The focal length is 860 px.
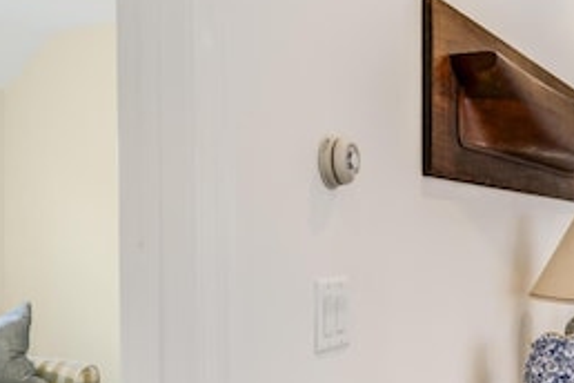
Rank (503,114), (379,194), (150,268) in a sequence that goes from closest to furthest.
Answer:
(150,268) < (379,194) < (503,114)

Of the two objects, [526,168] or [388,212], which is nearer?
[388,212]

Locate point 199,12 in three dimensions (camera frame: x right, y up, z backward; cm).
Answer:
(-11, 22, -108)

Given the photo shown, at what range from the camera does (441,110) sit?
1.80 m

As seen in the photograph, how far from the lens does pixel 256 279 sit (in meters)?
1.17

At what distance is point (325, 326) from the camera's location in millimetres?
1341

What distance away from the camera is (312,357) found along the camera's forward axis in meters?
1.31

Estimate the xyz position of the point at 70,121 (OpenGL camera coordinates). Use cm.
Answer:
(-122, 39, -477)

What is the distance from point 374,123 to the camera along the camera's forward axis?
1552 mm

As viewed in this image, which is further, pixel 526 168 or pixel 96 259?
pixel 96 259

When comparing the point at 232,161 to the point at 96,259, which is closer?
the point at 232,161

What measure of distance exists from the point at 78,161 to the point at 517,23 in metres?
2.93

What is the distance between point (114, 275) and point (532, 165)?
2.74 metres

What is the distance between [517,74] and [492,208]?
1.34 feet

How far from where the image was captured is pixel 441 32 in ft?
5.94

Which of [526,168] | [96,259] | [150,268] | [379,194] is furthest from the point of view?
[96,259]

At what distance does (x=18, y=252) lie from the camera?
16.2 ft

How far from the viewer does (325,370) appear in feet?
4.42

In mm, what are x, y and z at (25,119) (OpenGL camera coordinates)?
(-1527, 421, -4946)

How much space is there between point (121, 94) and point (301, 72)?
1.02 feet

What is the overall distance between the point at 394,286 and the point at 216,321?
62 cm

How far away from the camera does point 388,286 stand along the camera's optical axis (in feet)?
5.19

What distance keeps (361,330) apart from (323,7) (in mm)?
533
